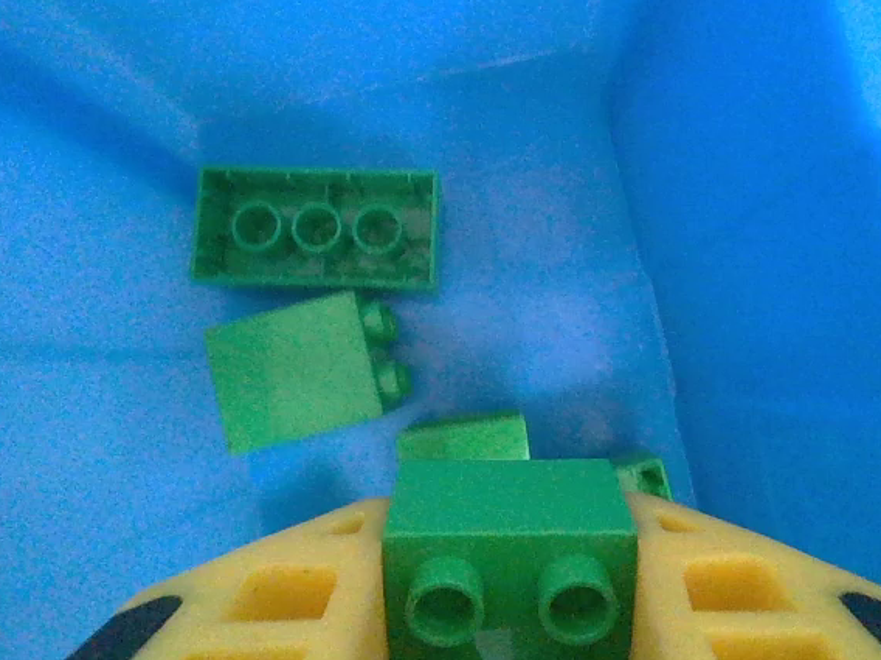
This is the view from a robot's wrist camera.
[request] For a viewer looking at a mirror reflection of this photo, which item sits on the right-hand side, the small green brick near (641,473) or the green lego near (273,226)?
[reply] The green lego.
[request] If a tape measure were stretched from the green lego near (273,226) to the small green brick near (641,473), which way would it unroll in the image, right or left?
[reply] Right.
